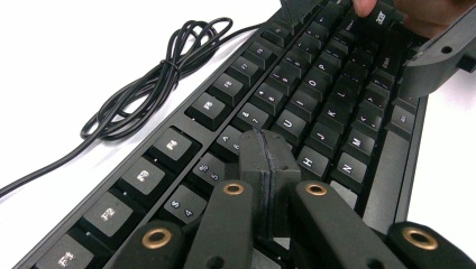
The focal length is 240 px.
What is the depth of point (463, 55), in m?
0.087
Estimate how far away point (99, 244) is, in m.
0.091
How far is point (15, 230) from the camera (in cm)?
10.5
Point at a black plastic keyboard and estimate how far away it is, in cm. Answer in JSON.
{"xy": [304, 84], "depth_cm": 15.1}
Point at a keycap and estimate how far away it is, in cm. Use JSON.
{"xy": [185, 204], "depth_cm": 10.1}
